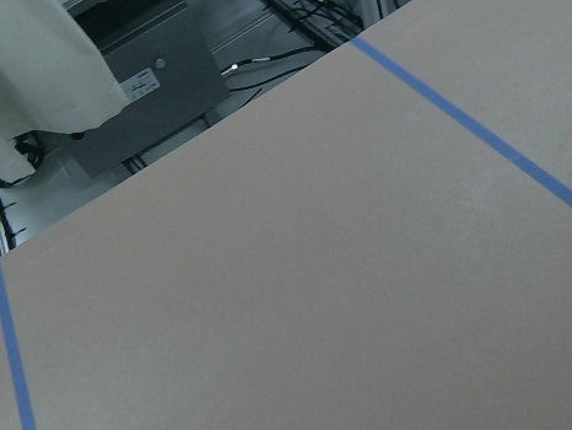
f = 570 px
farther from camera (the spot at (133, 261) vs the spot at (422, 273))	the spot at (133, 261)
depth to the spot at (270, 49)	148.5cm
the spot at (336, 419) compared to the spot at (50, 371), nearer	the spot at (336, 419)
3D dist the spot at (133, 261) to the spot at (336, 419)	21.6cm
the spot at (39, 413) range from camera	40.3cm
depth reading for the spot at (266, 159)	49.7cm
